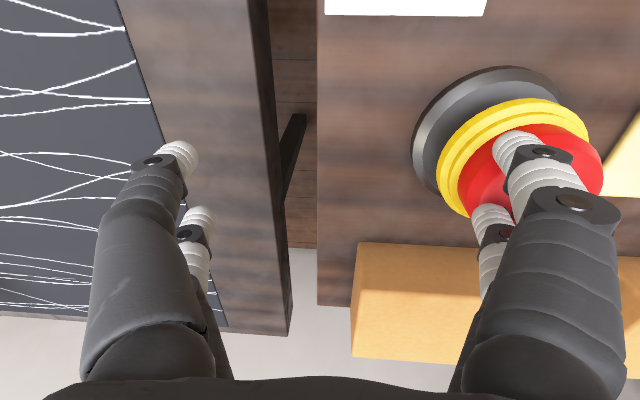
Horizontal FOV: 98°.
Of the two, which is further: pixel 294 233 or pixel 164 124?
pixel 294 233

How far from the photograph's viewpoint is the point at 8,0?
0.554 feet

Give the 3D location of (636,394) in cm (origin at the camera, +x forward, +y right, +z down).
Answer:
(84.8, 96.7, 59.4)

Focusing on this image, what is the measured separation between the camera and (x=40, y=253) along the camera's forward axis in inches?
12.26

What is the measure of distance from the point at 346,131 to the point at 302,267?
3.600 ft

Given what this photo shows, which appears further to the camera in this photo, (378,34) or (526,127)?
(378,34)

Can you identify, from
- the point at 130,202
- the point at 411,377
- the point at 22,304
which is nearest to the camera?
the point at 130,202

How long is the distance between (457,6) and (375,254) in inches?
7.36

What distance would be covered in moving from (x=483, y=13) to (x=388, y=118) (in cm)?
7.7

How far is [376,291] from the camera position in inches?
8.69

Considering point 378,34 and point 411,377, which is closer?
point 378,34

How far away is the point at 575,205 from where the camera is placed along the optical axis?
6.7 centimetres

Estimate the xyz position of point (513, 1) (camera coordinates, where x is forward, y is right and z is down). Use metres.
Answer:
(0.154, 0.108, -0.110)

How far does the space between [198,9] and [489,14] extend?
0.17 meters

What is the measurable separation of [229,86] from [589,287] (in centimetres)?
20.4

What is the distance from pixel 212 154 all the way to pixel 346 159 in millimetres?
108

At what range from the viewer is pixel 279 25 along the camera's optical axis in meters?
0.80

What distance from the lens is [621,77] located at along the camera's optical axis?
172 millimetres

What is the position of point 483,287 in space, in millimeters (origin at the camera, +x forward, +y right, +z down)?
(101, 60, 32)

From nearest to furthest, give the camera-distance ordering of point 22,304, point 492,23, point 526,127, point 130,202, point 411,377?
1. point 130,202
2. point 526,127
3. point 492,23
4. point 22,304
5. point 411,377

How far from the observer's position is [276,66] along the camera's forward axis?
869 mm

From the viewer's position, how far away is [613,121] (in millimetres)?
188

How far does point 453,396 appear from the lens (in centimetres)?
3.7
